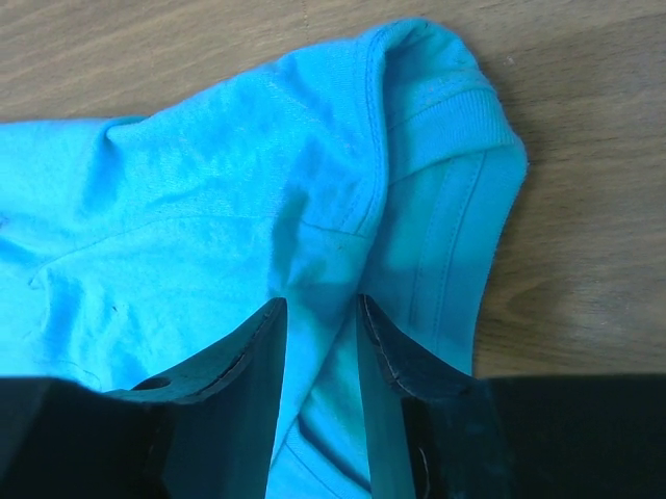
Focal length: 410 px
With respect to the gripper, is the cloth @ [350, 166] located on the left or on the right?
Answer: Right
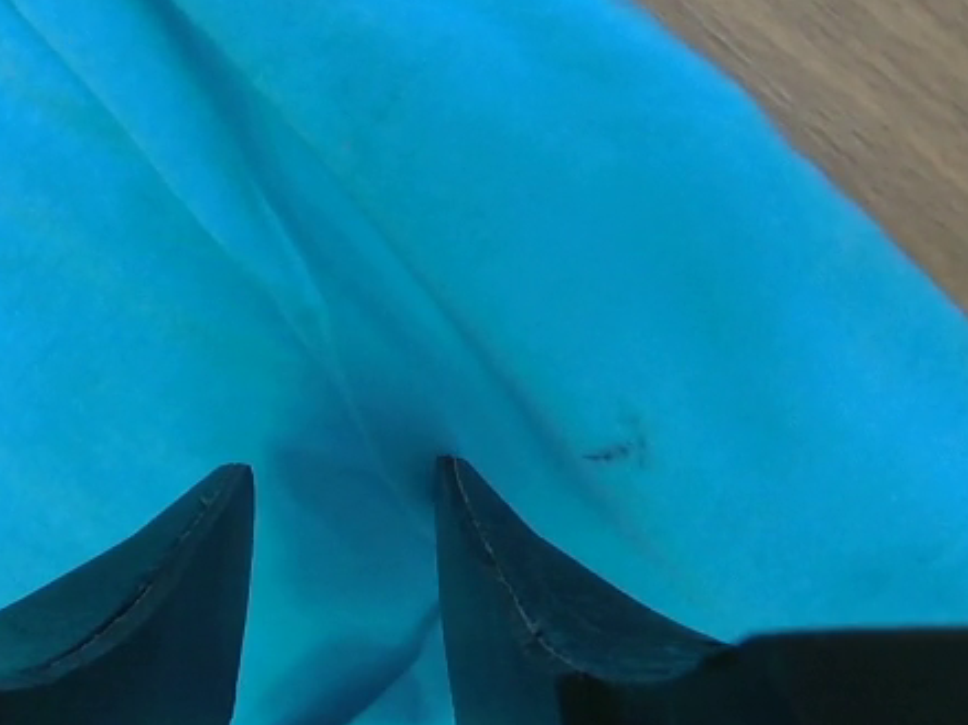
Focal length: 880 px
With respect to the gripper, is the cloth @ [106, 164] located on the left or on the right?
Answer: Left
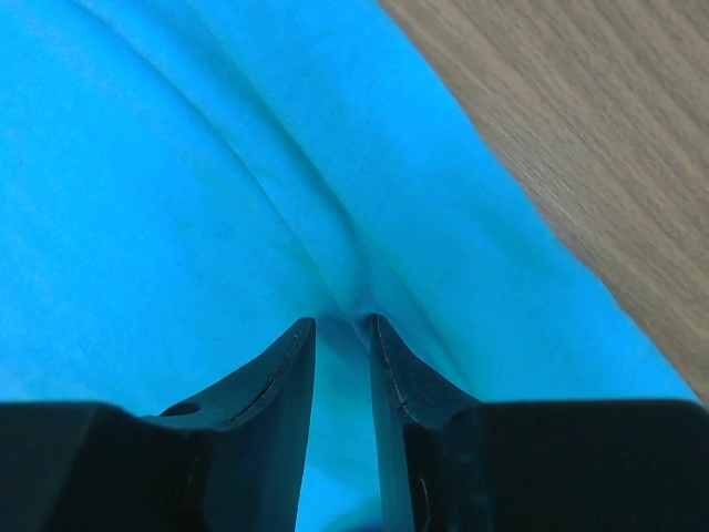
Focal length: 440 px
With respect to the gripper, is the cloth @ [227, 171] located on the left or on the right?
Answer: Left
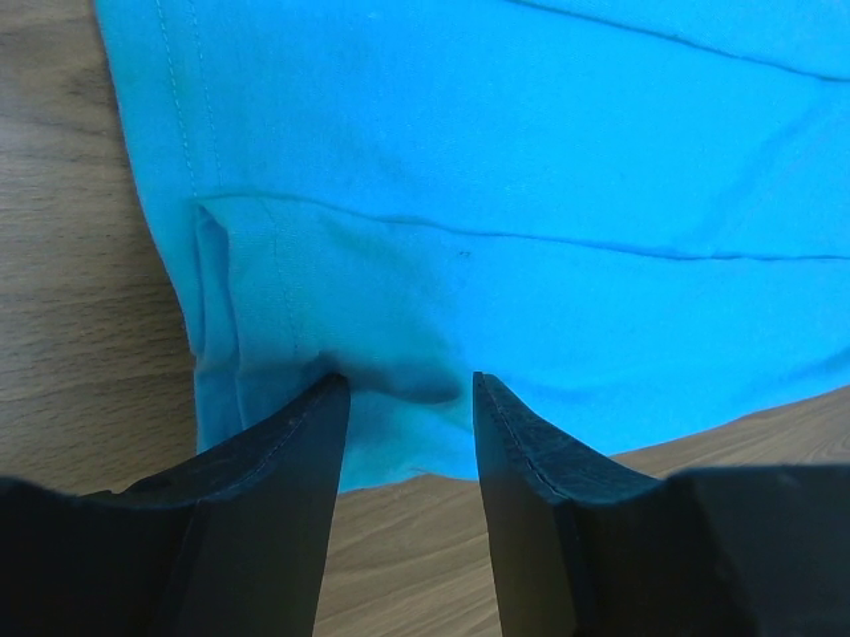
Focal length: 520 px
With respect to the gripper, is the cloth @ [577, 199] located on the left or on the right?
Answer: Right
